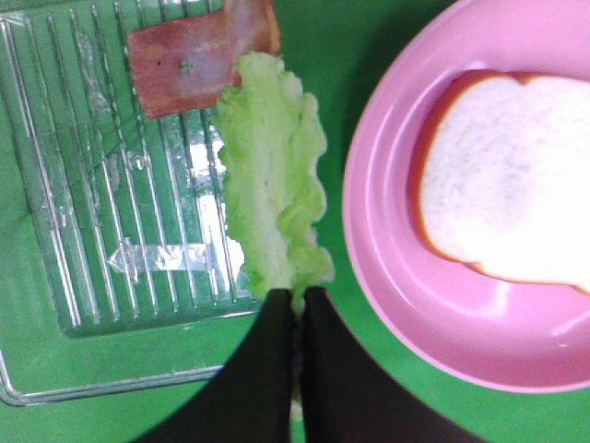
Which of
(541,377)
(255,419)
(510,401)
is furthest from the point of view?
(510,401)

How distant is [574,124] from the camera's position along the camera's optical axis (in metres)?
0.209

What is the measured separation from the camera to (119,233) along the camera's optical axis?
0.801 feet

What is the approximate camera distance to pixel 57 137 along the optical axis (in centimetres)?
23.4

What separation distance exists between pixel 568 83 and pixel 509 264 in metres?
0.089

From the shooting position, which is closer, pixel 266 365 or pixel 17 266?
pixel 266 365

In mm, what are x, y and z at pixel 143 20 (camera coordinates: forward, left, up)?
(223, 73, 88)

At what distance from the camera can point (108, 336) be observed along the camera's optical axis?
25.7 centimetres

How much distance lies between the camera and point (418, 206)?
0.744ft

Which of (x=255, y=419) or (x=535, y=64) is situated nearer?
(x=255, y=419)

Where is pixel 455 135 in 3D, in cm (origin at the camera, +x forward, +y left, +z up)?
(21.7, -7.7, 3.1)

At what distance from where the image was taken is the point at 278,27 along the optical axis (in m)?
0.225

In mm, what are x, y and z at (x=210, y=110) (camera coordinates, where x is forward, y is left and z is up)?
(232, 42, 46)

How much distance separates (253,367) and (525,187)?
0.185 meters

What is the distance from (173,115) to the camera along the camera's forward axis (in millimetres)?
232

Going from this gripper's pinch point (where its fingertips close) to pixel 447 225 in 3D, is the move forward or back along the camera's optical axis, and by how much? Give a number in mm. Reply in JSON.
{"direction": "forward", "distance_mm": 105}

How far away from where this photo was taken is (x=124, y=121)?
0.763 ft

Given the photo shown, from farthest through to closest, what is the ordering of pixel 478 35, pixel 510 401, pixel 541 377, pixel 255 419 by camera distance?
pixel 510 401
pixel 541 377
pixel 478 35
pixel 255 419

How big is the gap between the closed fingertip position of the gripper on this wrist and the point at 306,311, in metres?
0.020

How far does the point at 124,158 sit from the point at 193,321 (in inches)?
3.82

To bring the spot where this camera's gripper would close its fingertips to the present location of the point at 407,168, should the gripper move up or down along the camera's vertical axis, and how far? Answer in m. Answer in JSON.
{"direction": "up", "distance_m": 0.049}

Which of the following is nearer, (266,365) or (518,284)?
(266,365)

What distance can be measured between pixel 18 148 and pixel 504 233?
247mm

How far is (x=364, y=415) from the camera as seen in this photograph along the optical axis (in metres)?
0.065

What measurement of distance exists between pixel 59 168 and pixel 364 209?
0.158 m

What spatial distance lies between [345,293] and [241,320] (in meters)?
0.061

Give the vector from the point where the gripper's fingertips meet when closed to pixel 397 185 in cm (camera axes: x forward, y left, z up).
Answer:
(11.7, -5.5, 4.0)
